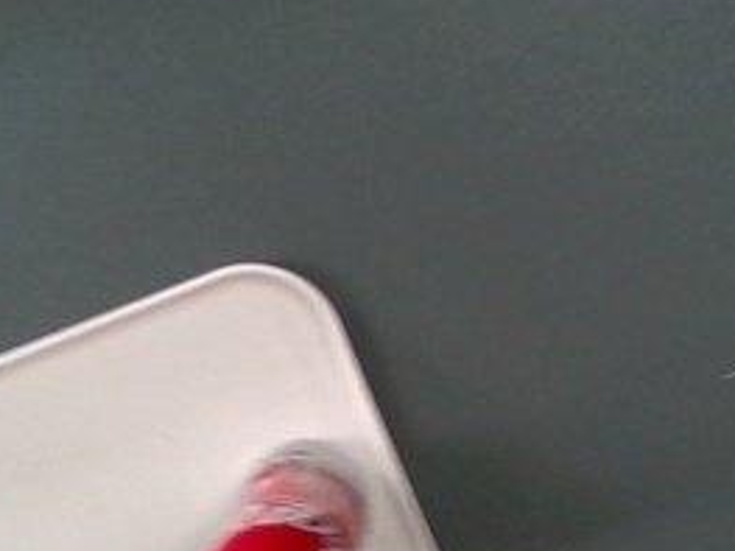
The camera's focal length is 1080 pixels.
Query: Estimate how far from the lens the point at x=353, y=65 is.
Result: approximately 42.0 centimeters
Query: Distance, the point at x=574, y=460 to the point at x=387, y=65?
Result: approximately 17.1 centimeters
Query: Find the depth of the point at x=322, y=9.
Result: approximately 41.9 centimeters
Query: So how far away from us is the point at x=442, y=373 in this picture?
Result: approximately 42.8 centimeters
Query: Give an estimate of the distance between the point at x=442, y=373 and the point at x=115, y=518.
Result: approximately 14.3 centimeters
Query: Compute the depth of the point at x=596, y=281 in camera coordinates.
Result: approximately 42.4 centimeters
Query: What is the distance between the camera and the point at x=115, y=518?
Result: approximately 43.4 centimeters
